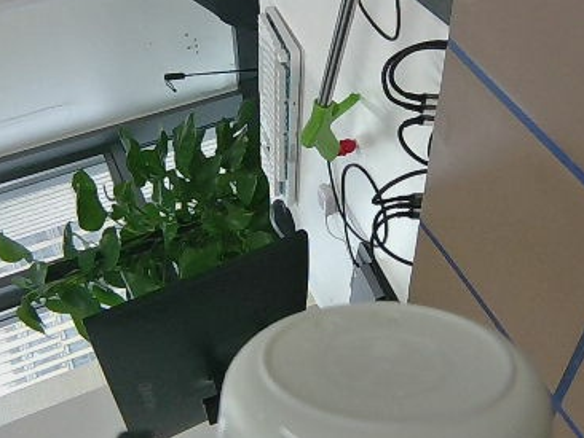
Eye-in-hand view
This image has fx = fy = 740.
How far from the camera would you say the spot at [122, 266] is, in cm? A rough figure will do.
299
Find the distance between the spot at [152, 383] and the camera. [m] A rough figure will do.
1.13
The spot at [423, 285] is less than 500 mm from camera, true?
No
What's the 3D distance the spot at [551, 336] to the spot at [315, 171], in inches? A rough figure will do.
30
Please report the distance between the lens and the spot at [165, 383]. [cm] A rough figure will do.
115
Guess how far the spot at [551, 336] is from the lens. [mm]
636
